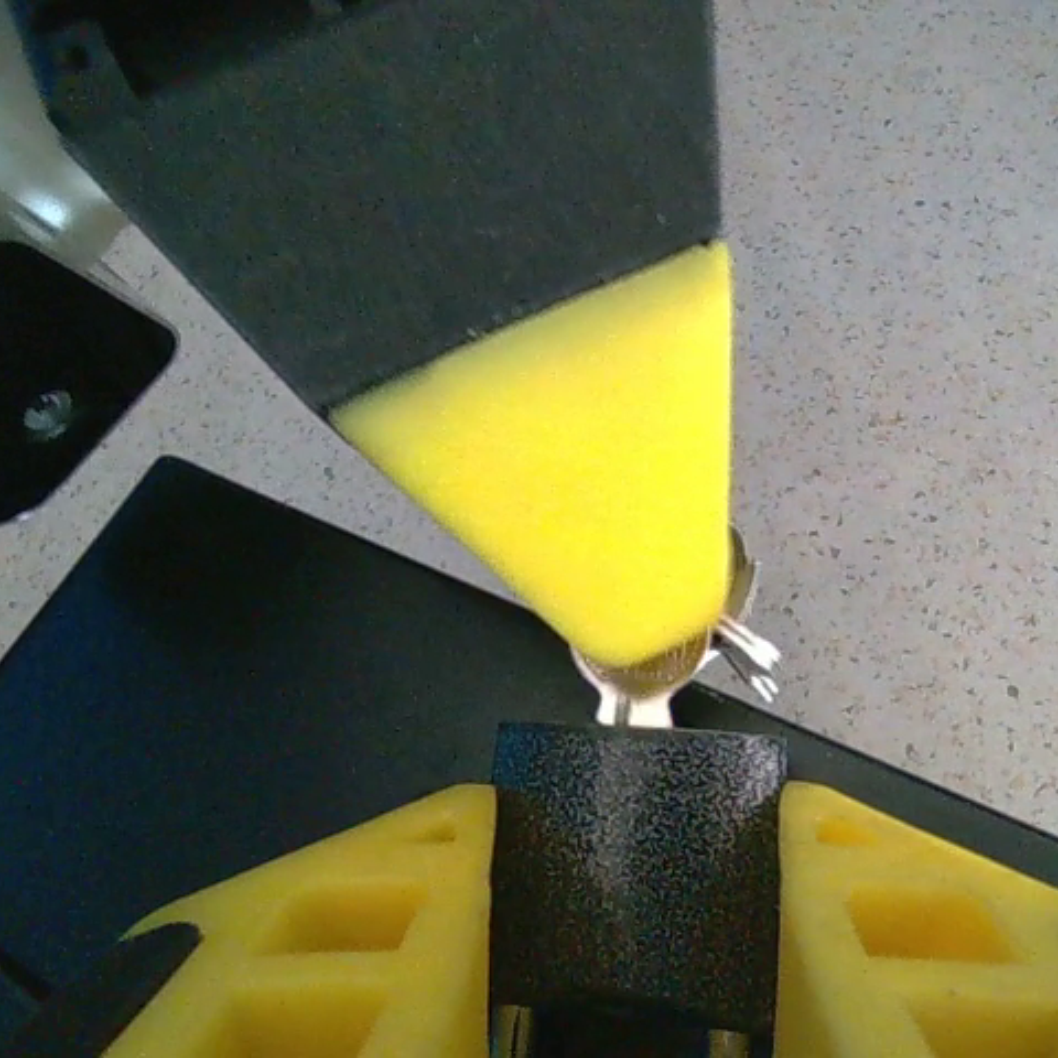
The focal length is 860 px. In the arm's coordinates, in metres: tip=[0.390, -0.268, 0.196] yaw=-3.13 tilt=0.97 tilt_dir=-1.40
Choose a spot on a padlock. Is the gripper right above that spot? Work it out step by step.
Padlock: pixel (640, 849)
Where the gripper would land: (633, 843)
Offset right in the image ≈ 0.002 m
Offset up in the image ≈ -0.002 m
Image right, in the arm's axes = (cos(yaw), sin(yaw)) = (cos(-3.13), sin(-3.13)) = (-1.000, -0.012)
Image up, in the arm's axes = (-sin(yaw), cos(yaw)) = (0.012, -1.000)
Move = offset right * image right + offset up * image up = 0.002 * (-1.000, -0.012) + (-0.002) * (0.012, -1.000) = (-0.002, 0.002) m
Goal = tip + move = (0.390, -0.268) + (-0.002, 0.002) = (0.388, -0.266) m
Length of the move = sqrt((-0.002)^2 + 0.002^2) = 0.003 m
Lined up (within 0.02 m)? 0.003 < 0.02, so yes
